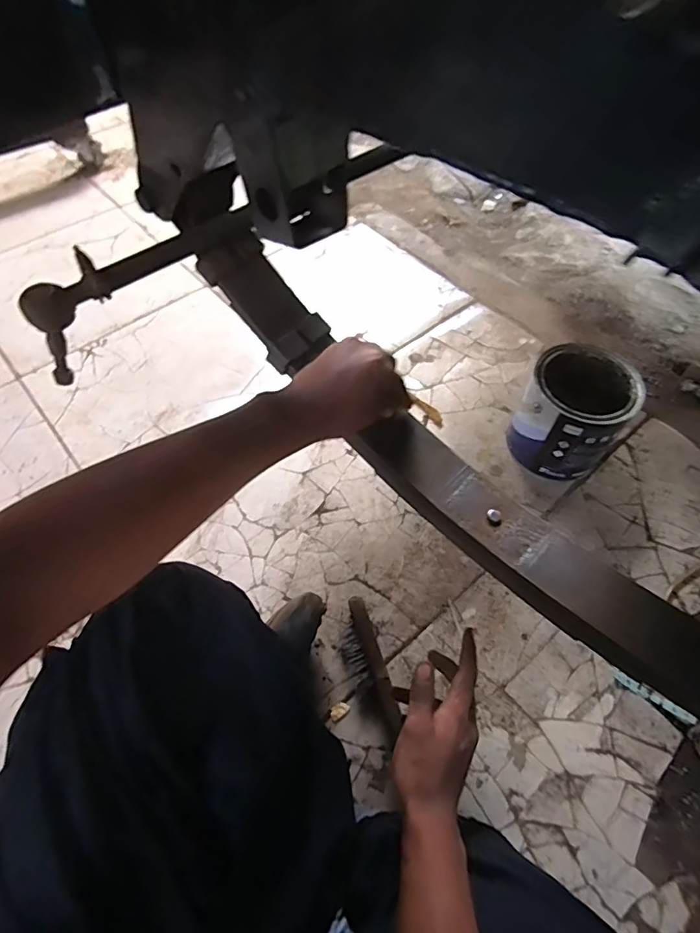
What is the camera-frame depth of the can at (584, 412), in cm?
77.6
